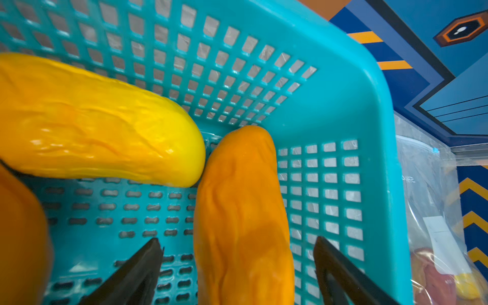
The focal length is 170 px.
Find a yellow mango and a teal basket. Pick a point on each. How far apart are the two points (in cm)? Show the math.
Yellow mango: pixel (84, 125), depth ≈ 8.0 cm
Teal basket: pixel (251, 62), depth ≈ 9.9 cm
Difference in the image plane ≈ 8.8 cm
Depth difference = 9.9 − 8.0 = 1.9 cm
Total distance = √(difference in the image plane² + depth difference²) = √(8.8² + 1.9²) = 9.0 cm
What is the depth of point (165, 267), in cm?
13.2
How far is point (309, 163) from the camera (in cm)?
13.7
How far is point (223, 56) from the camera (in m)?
0.096
